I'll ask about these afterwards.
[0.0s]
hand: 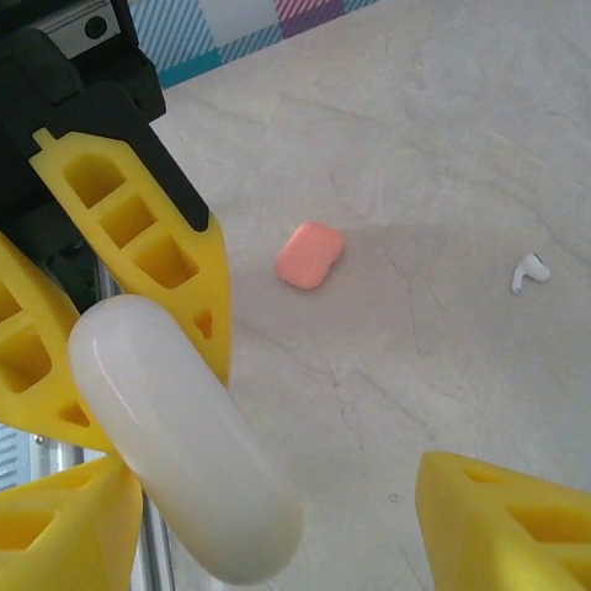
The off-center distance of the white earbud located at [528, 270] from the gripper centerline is 19.4 cm to the right.
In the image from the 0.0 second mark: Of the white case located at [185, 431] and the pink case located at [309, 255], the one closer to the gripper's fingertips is the white case.
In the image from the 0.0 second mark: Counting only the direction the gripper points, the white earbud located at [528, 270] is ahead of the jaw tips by 27.2 cm.
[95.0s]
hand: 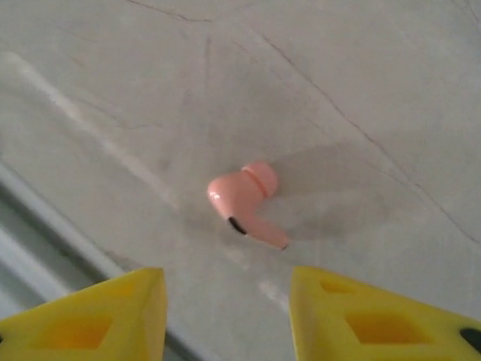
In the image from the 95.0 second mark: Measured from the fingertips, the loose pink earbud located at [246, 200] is 4.3 cm away.
